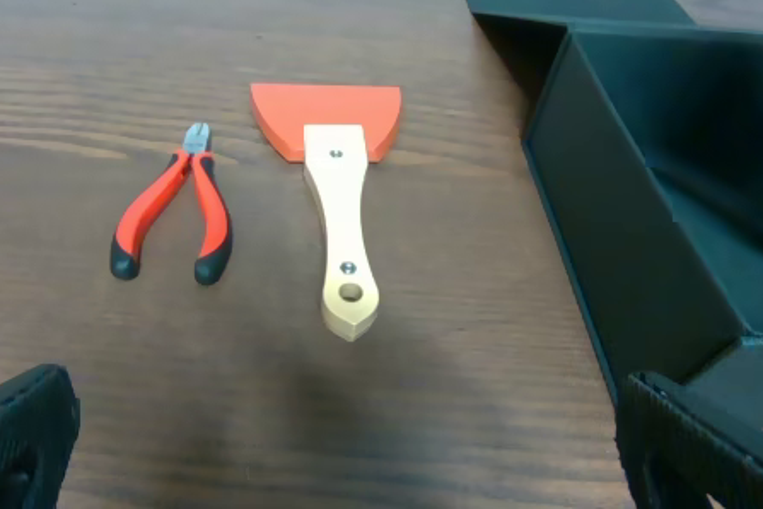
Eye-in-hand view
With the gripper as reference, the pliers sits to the left.
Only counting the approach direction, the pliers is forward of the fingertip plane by 20.8 centimetres.
